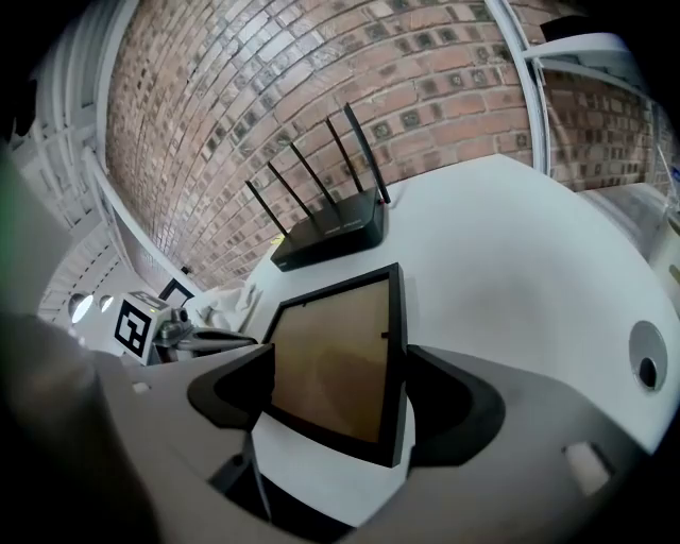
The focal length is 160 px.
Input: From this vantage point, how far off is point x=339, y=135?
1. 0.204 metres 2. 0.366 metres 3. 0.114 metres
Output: 2.
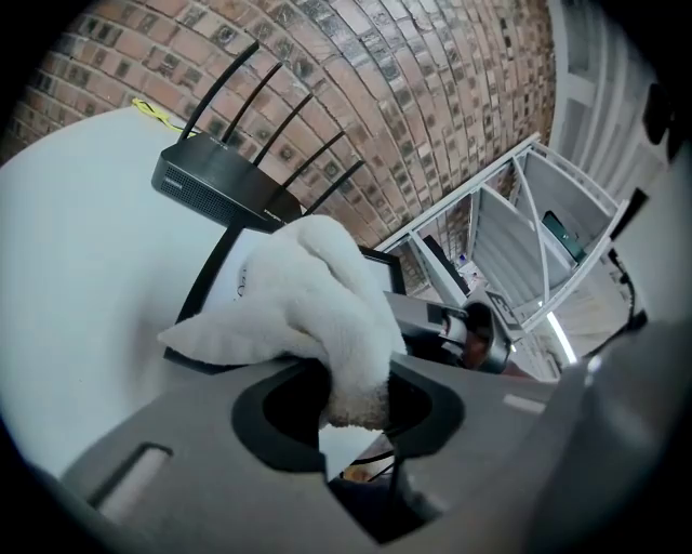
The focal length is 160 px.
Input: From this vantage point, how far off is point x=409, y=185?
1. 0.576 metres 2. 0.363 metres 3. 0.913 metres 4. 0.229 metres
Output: 1.
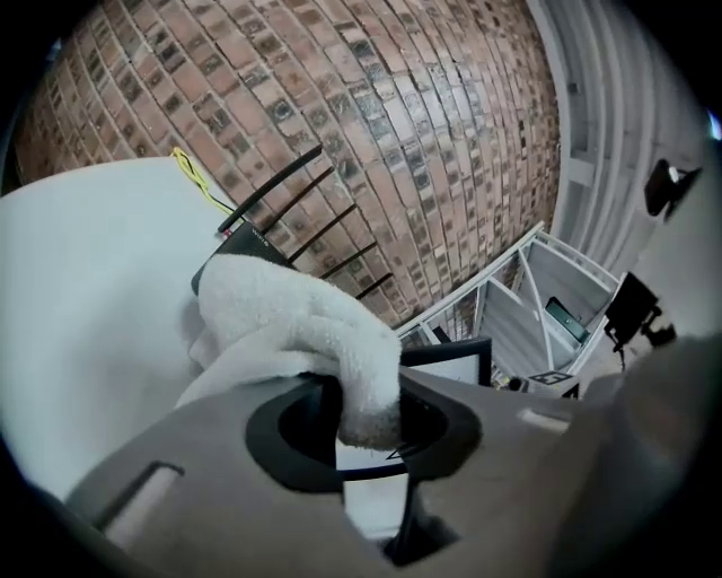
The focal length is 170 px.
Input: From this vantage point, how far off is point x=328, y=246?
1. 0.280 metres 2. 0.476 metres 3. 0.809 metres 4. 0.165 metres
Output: 2.
